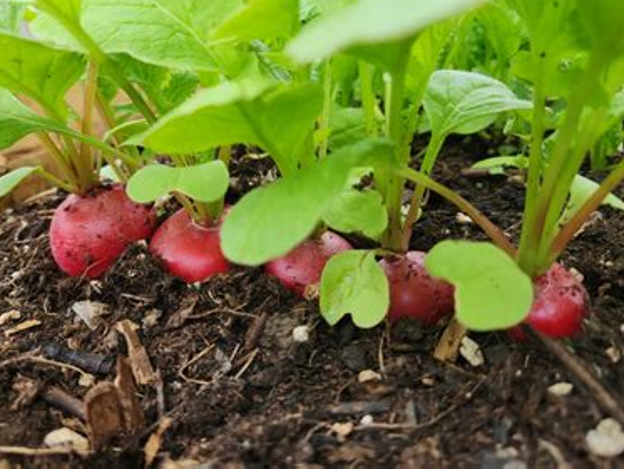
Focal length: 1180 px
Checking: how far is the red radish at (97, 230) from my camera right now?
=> Around 37.8 cm
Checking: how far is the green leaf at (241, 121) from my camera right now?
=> Around 29.1 cm
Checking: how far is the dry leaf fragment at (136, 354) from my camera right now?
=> Around 33.2 cm
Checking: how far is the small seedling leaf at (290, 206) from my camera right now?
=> Around 27.3 cm
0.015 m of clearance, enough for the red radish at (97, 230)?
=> No
